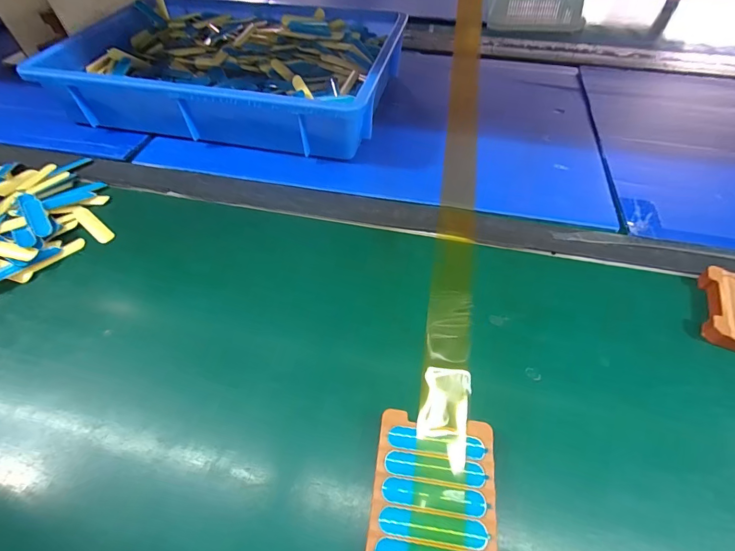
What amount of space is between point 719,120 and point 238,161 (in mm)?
646

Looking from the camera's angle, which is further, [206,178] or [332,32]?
[332,32]

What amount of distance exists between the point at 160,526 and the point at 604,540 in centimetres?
27.1

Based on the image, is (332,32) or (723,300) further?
(332,32)

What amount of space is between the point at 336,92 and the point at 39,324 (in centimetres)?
40.6

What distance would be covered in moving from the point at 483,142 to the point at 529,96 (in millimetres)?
167

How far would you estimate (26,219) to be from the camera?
388 mm

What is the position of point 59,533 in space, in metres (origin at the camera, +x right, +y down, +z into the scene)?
(-0.190, 0.159, 0.242)

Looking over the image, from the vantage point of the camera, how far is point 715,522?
24.2cm

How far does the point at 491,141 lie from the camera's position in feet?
1.606

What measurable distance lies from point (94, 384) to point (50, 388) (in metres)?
0.033

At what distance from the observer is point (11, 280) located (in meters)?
0.360

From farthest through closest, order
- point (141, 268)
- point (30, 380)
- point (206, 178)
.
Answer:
1. point (206, 178)
2. point (141, 268)
3. point (30, 380)

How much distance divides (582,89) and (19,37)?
2.950 ft

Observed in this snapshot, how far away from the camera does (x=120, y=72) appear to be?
0.538 meters

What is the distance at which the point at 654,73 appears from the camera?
1.979ft

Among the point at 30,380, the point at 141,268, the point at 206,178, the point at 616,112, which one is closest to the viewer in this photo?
the point at 30,380

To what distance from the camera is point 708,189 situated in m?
0.431

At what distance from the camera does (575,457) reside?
26.6 cm

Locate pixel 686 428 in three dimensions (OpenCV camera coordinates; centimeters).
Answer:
(22.6, 10.8, 27.6)

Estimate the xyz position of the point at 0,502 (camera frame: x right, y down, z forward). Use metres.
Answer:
(-0.237, 0.147, 0.252)

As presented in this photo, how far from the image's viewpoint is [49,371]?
1.011ft

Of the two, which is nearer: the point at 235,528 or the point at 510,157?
the point at 235,528
